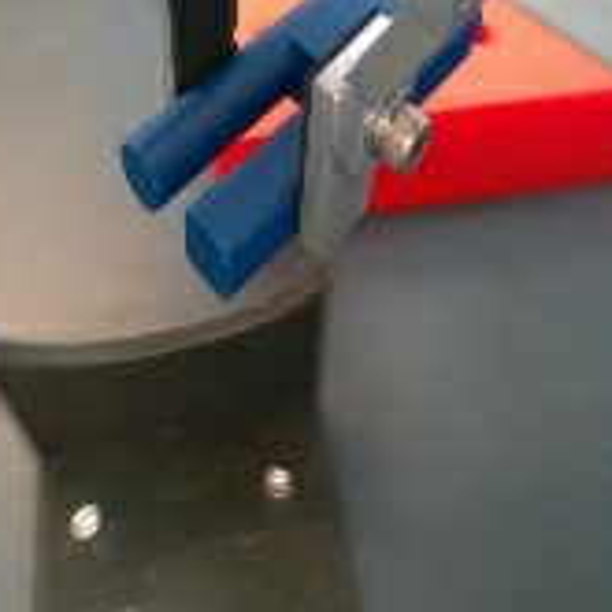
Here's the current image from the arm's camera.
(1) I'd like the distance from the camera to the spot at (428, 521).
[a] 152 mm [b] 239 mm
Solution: b
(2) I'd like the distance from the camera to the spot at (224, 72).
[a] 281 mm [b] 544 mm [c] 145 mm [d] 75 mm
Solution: c
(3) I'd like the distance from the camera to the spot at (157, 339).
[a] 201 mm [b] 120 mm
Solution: a
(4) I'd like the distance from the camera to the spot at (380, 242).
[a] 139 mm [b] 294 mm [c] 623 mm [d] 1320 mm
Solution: b
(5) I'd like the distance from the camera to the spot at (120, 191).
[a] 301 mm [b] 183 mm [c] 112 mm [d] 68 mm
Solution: a
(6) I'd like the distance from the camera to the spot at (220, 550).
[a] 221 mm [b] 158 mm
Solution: a
